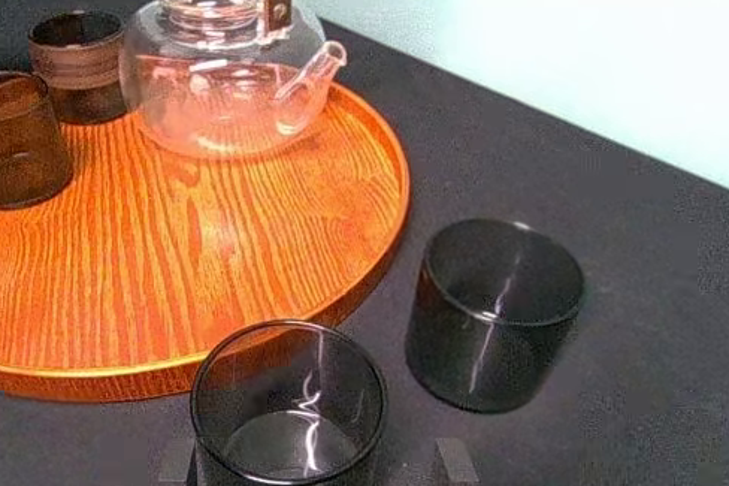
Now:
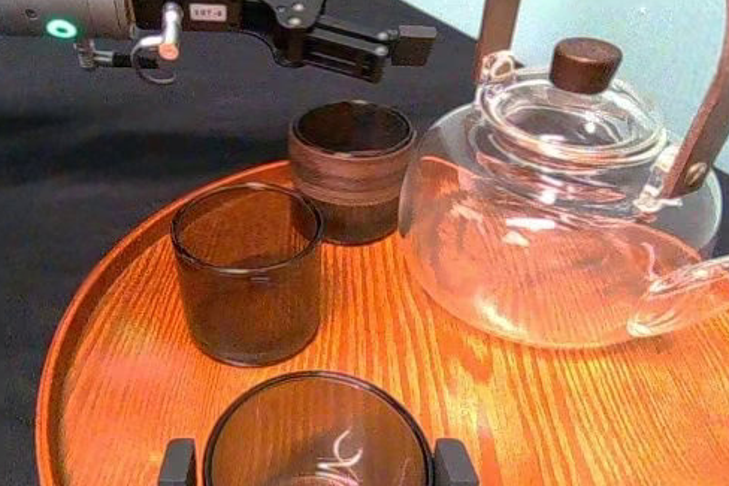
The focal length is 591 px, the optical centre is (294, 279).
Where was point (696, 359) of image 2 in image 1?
[335, 149]
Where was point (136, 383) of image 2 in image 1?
out of view
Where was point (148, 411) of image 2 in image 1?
out of view
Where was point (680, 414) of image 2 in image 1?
[320, 180]
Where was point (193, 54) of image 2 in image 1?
out of view
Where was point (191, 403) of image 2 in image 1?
out of view
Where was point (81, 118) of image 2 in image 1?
out of view
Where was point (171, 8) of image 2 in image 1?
out of view
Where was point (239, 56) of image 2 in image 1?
out of view
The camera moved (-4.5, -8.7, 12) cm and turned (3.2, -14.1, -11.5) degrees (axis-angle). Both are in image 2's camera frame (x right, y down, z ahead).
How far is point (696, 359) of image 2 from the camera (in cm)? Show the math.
Same point in image 1: (335, 149)
Lens distortion: small
Corrected for the turn = (335, 149) rotated by (-3.2, 14.1, 11.5) degrees = (508, 203)
Parallax in x = 508 - 696 = -188 px
Pixels from centre = 508 - 294 = 214 px
Depth = (focal length × move right - pixels from centre × move ahead) / parallax = (591 × (-4.5) - 214 × 12) / (-188) = (-2659.5 - 2568) / (-188) = -5227.5 / (-188) = 27.8 cm
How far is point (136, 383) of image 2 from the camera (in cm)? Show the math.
Same point in image 1: out of view, so can't triangulate
Estimated depth ≈ 26.5 cm
